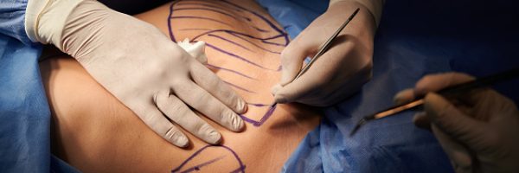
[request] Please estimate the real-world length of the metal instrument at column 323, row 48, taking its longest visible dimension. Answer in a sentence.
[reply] It's 13.0 centimeters long.
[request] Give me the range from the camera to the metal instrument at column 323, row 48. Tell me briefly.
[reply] Roughly 45.9 centimeters from the viewpoint.
